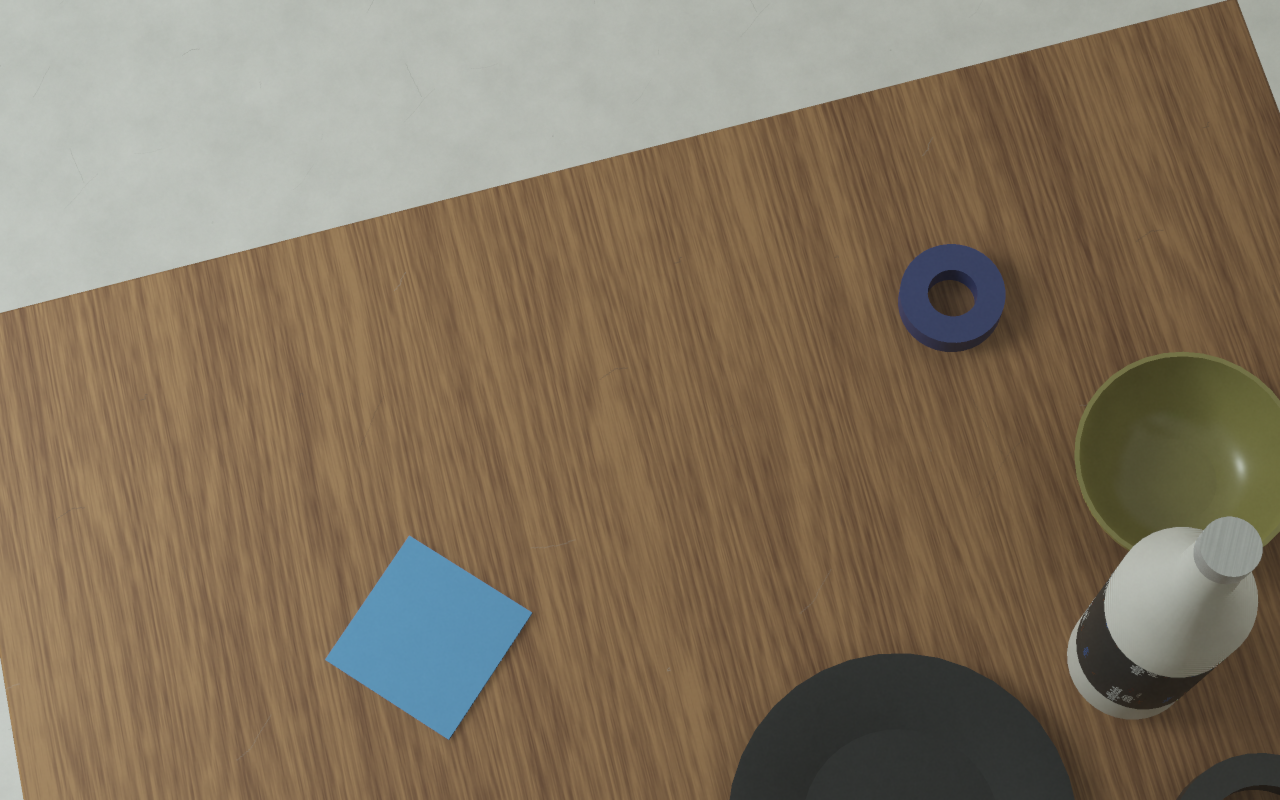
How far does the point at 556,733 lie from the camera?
1.339m

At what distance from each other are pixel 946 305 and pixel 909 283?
0.033m

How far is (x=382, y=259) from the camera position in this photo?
4.718 feet

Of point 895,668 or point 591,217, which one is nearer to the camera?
point 895,668

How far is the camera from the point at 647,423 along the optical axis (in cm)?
139.5

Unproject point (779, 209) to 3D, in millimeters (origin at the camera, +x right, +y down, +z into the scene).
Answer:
(93, -127, 1434)

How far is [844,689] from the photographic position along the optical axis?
132.4 cm

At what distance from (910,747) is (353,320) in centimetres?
45.6

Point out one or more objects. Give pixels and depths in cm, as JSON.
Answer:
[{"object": "tile", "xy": [429, 637], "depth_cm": 135.8}, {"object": "bowl", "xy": [1180, 448], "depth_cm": 136.8}]

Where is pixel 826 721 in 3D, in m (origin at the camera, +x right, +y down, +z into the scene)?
(0.114, 0.197, 1.322)

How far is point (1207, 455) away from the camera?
1.365 meters

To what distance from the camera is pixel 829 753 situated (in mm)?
1322

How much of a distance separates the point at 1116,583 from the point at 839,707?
0.754ft

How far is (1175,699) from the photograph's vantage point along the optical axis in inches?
50.04

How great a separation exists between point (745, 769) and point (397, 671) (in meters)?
0.227

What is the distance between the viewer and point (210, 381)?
141.9cm

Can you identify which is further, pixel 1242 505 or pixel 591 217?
pixel 591 217

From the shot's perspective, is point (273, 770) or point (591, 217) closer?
point (273, 770)
